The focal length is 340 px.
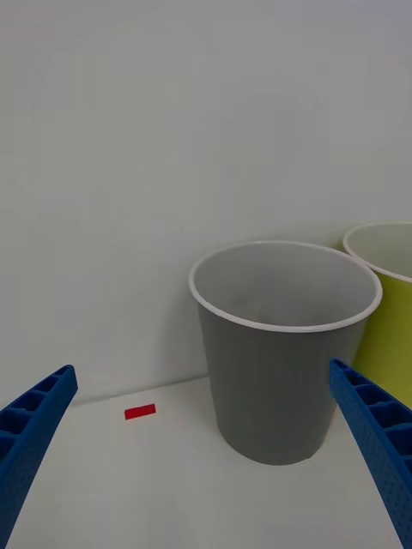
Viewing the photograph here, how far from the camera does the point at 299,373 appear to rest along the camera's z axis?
328 millimetres

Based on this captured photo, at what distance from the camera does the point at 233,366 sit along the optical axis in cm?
35.1

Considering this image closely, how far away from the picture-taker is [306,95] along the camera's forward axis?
0.406m

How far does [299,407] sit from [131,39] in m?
0.419

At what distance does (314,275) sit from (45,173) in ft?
1.165

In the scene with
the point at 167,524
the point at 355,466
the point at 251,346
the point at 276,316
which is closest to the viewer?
the point at 251,346

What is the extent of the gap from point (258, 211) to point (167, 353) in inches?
10.11

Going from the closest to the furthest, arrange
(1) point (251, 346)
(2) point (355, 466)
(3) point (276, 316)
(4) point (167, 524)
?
1. (1) point (251, 346)
2. (4) point (167, 524)
3. (2) point (355, 466)
4. (3) point (276, 316)

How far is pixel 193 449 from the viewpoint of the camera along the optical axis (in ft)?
1.455

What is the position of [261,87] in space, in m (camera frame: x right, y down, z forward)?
(0.066, -0.219, 0.389)

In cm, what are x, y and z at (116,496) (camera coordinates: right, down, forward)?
(-10.4, 25.9, 39.4)

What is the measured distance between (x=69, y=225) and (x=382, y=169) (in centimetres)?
43.3

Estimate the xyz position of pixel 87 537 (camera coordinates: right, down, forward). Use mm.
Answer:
(-126, 279, 357)

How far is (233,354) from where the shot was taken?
339mm

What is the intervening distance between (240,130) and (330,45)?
0.461 ft

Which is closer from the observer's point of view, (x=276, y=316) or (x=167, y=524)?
(x=167, y=524)

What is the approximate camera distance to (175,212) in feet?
1.406

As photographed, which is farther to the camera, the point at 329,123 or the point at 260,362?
the point at 329,123

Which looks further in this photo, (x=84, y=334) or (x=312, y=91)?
(x=84, y=334)

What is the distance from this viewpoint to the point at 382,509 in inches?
14.59

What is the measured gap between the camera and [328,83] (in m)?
0.408

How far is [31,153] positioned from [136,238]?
5.83 inches

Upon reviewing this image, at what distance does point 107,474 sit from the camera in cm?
41.8
